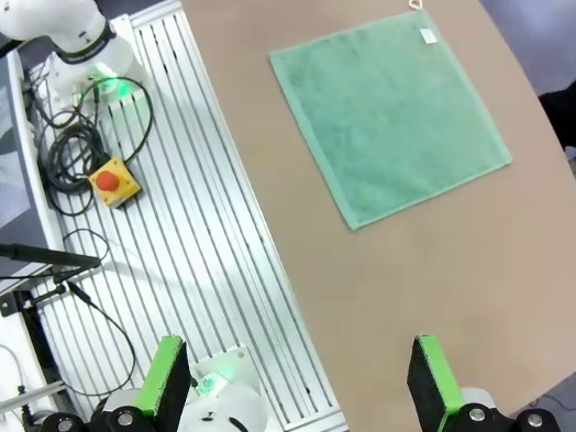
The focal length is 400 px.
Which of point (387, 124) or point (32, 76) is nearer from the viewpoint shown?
point (387, 124)

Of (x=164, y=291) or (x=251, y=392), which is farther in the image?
(x=164, y=291)

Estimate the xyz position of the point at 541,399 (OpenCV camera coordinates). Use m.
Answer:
(1.141, 0.806, 1.399)

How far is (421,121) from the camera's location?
2.173ft

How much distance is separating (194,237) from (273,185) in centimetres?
22.4

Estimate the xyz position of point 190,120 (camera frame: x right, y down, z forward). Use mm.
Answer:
(-205, -203, 813)

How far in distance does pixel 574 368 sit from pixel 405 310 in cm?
39.1

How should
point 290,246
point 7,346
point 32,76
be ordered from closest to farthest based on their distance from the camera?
point 290,246, point 7,346, point 32,76

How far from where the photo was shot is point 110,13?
1.680 m

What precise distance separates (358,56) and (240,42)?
21.8 centimetres

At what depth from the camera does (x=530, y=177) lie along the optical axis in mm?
648

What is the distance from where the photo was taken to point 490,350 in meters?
0.597

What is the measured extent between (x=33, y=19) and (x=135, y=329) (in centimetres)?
60.6

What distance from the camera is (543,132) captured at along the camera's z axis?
0.664m

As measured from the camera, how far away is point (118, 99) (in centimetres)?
81.8

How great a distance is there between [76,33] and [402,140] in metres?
0.633

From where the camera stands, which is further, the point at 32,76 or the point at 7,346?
the point at 32,76

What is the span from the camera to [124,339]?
2.425 feet

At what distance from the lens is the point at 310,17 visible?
699mm

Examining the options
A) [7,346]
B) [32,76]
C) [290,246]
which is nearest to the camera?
[290,246]

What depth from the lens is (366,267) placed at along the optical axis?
0.622 metres

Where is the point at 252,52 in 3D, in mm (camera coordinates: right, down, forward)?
(-65, -299, 686)

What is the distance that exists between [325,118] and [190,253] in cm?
36.3
